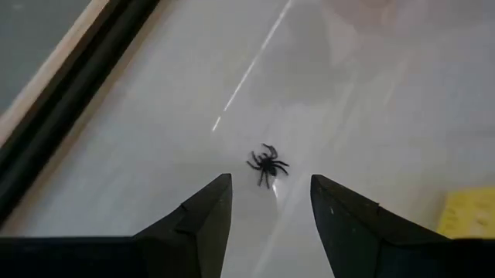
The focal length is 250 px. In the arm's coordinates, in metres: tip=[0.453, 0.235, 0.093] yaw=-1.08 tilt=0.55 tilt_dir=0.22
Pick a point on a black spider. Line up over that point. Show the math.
Black spider: at (267, 163)
Where the gripper would land: (244, 186)
Offset right in the picture ≈ 0.019 m
Offset up in the picture ≈ 0.018 m
Picture right, in the arm's axes = (cos(yaw), sin(yaw)) = (cos(-1.08), sin(-1.08)) = (0.471, -0.882)
Picture up, in the arm's axes = (-sin(yaw), cos(yaw)) = (0.882, 0.471)
Move = offset right × picture right + offset up × picture up = 0.019 × (0.471, -0.882) + 0.018 × (0.882, 0.471) = (0.025, -0.008) m
Goal = tip + move = (0.453, 0.235) + (0.025, -0.008) = (0.478, 0.227) m
Length of the move = √(0.025² + (-0.008)²) = 0.026 m
Lined up before moving (within 0.02 m)? 0.026 ≥ 0.02, so no
